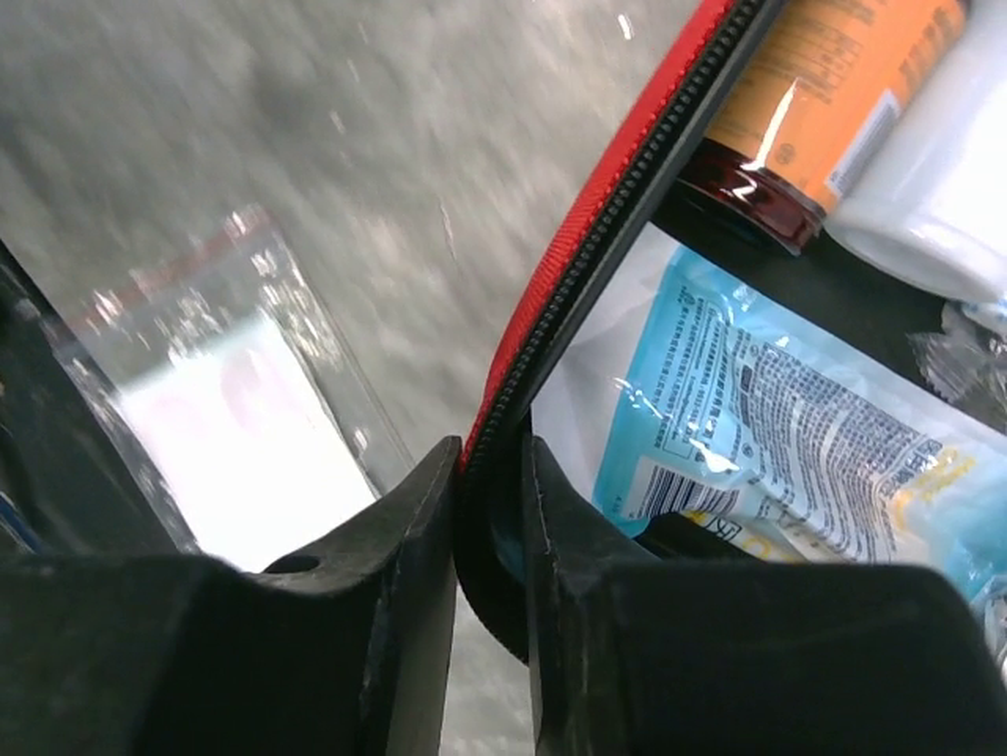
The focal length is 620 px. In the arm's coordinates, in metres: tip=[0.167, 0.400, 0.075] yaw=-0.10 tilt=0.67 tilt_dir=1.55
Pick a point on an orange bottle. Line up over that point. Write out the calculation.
Orange bottle: pixel (841, 66)
Spot straight below the gripper: (494, 451)
Offset right in the picture ~ 0.075 m
Offset up in the picture ~ 0.086 m
Picture right, in the arm's axes = (cos(yaw), sin(yaw)) = (cos(-0.10), sin(-0.10)) = (0.995, -0.100)
Picture up, in the arm's axes = (-sin(yaw), cos(yaw)) = (0.100, 0.995)
Move = offset right * picture right + offset up * picture up = 0.075 * (0.995, -0.100) + 0.086 * (0.100, 0.995) = (0.083, 0.078) m
Goal = tip + move = (0.167, 0.400) + (0.083, 0.078) = (0.250, 0.478) m
Length of the move = sqrt(0.083**2 + 0.078**2) = 0.114 m
Lined up before moving (within 0.02 m)? 0.114 >= 0.02, so no
